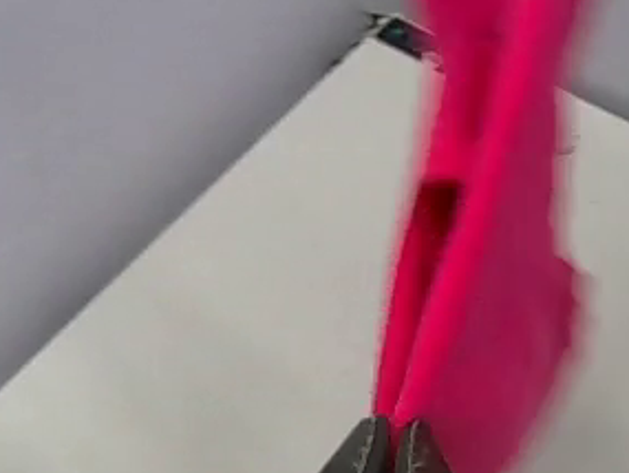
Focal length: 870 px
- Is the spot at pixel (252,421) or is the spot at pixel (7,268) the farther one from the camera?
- The spot at pixel (7,268)
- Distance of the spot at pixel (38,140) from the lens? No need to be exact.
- 79 centimetres
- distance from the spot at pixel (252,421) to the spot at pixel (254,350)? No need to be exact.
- 7 centimetres
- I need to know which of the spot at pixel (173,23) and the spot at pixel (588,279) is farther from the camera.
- The spot at pixel (173,23)
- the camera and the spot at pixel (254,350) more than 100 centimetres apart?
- No
